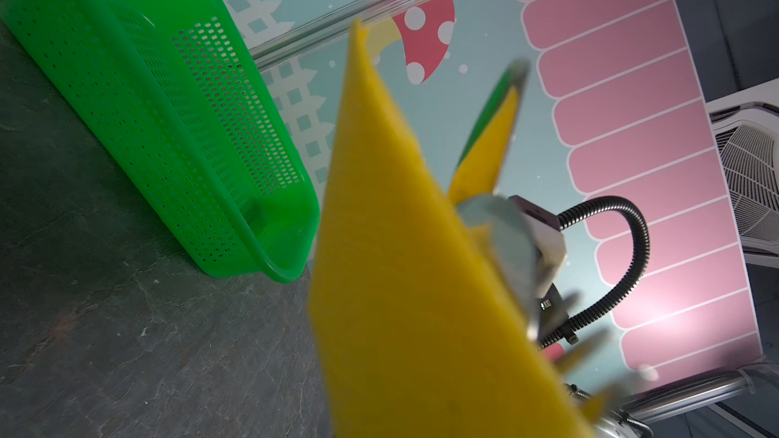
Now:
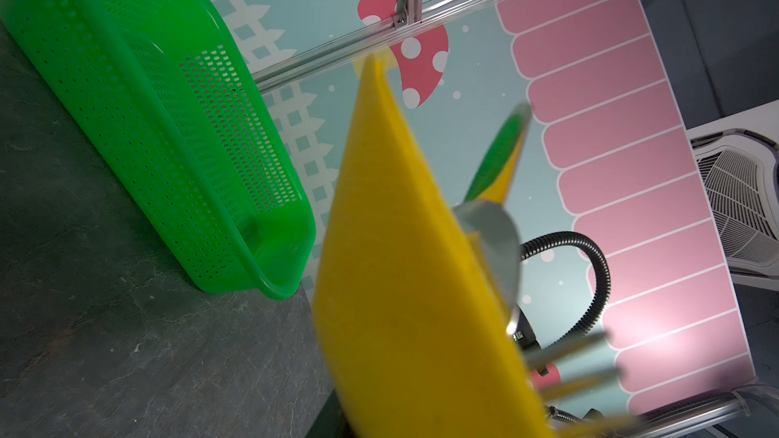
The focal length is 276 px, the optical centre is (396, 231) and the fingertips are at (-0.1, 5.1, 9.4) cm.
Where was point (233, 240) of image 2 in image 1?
[236, 222]
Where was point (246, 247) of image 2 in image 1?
[250, 230]
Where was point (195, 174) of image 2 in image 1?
[192, 153]
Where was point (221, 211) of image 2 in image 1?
[222, 193]
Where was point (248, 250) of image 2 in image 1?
[251, 233]
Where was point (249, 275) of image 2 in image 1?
[253, 258]
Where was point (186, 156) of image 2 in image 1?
[182, 134]
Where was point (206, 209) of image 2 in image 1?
[207, 191]
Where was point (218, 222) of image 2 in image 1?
[219, 204]
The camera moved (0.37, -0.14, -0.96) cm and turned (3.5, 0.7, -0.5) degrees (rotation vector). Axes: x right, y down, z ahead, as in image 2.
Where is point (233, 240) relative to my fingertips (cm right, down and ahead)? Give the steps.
Same point in image 1: (236, 222)
Lens distortion: small
With the camera's turn undone = (236, 222) rotated by (-3.5, -0.7, 0.5) degrees = (232, 237)
Parallax in y = 237 - 240 = -3 px, too small to triangulate
Estimated depth ~ 27.4 cm
Right of the camera ~ -16.3 cm
Down from the camera ~ 0.8 cm
From the fingertips = (right, down, depth) - fingertips = (-16.3, 0.8, 27.4) - (-0.1, 5.1, 9.4) = (-16.2, -4.3, 18.0) cm
Between the fingers? no
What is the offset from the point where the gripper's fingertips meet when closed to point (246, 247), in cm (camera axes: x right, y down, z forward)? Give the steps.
Same point in image 1: (250, 230)
Lens distortion: small
With the camera's turn undone = (250, 230) rotated by (-3.5, -0.7, 0.5) degrees = (245, 246)
Parallax in x = 245 - 246 = -1 px, too small to triangulate
Estimated depth ~ 28.3 cm
Right of the camera = (x - centre x) * depth / focal length = (246 - 396) * 28.3 / 276 = -15.4 cm
Down from the camera = (y - centre y) * depth / focal length = (247 - 231) * 28.3 / 276 = 1.6 cm
From the fingertips = (right, down, depth) - fingertips = (-15.4, 1.6, 28.3) - (-0.1, 5.1, 9.4) = (-15.3, -3.5, 18.9) cm
Between the fingers? no
